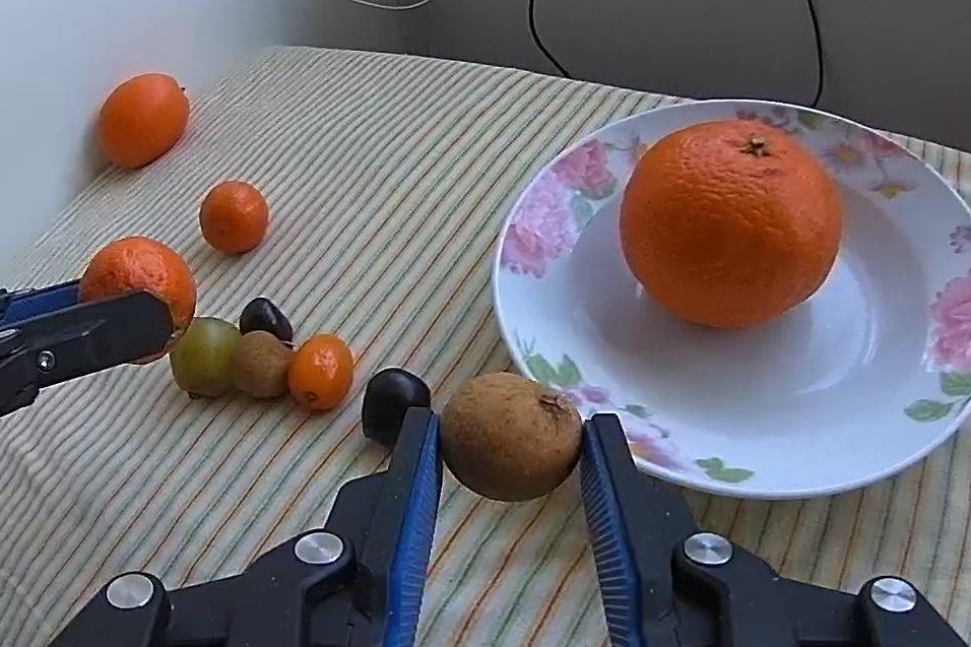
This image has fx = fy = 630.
### How much is the distance from the mandarin at (234, 217) to the oval orange at (142, 121)? Reply in plain English.
Just about 17.8 centimetres.

### Is the mandarin nearer the camera than the small orange fruit at (320, 373), or is it the reverse? Reply in plain English.
The small orange fruit sits closer.

### which is nearer, the small brown fruit at (513, 436) or the oval orange at (142, 121)
Reply in plain English.
The small brown fruit is in front.

### Jaw opening for the small brown fruit at (513, 436)? Reply in plain English.
That'd be about 2.7 centimetres.

### Depth comparison between the flowered plate and the green fruit at (206, 358): which is farther? Reply in plain English.
Farther: the green fruit

### How far from the camera would you say the big orange at (731, 238) is? Reply in plain English.
It's about 17.2 centimetres away.

